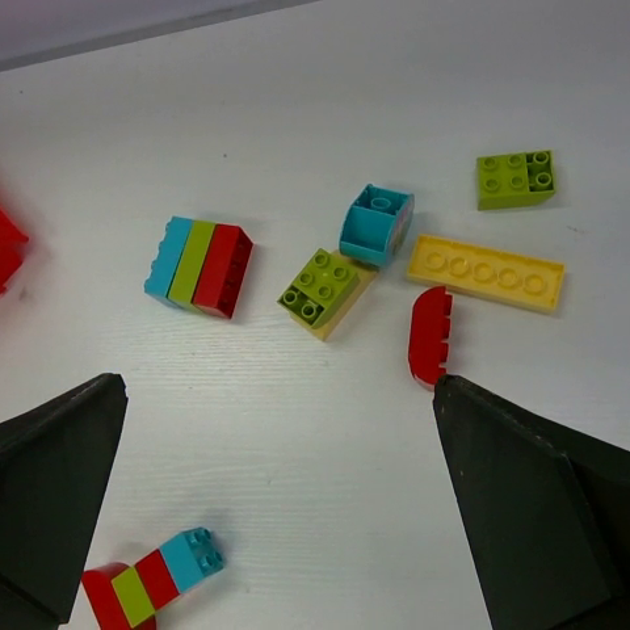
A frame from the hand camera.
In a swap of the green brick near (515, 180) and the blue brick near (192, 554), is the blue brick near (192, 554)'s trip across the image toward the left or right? right
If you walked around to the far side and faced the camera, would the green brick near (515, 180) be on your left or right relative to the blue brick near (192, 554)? left
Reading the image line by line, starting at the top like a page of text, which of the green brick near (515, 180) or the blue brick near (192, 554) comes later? the blue brick
